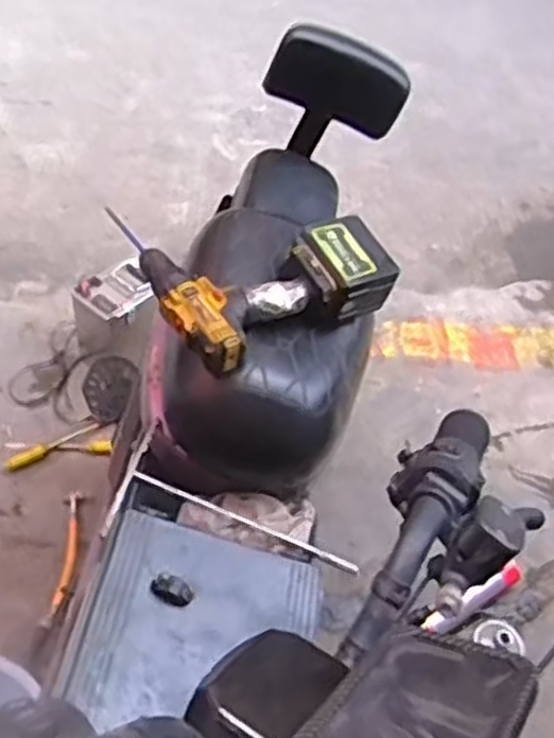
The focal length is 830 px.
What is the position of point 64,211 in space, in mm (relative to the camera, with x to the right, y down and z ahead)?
(-560, -415, 2165)

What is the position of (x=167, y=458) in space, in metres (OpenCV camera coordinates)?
(-0.132, 0.108, 1.002)

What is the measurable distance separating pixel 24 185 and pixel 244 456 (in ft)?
5.01

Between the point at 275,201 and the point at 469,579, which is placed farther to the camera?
the point at 275,201

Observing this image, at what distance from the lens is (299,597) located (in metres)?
0.89

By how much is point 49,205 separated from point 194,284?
4.617ft

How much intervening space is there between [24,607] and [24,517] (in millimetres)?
181

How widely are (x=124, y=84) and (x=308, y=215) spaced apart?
1.51 metres

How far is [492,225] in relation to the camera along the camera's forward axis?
227.1 centimetres

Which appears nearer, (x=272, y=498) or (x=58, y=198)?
(x=272, y=498)

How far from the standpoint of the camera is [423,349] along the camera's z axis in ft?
6.57

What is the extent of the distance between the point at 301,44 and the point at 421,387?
920 mm

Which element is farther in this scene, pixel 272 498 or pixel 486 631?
pixel 486 631

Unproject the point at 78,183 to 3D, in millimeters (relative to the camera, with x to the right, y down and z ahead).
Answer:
(-550, -513, 2274)

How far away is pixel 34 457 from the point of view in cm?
171.1

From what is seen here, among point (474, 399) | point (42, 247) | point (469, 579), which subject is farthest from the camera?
point (42, 247)

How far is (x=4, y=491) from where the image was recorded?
5.420 ft

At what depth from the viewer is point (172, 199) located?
229.0cm

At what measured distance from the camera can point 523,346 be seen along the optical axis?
1990mm

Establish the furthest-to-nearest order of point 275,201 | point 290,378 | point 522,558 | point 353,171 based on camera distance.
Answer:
point 353,171
point 522,558
point 275,201
point 290,378

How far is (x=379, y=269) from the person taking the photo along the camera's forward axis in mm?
983

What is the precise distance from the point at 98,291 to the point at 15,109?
0.98 m

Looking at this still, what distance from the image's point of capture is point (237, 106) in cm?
250.1
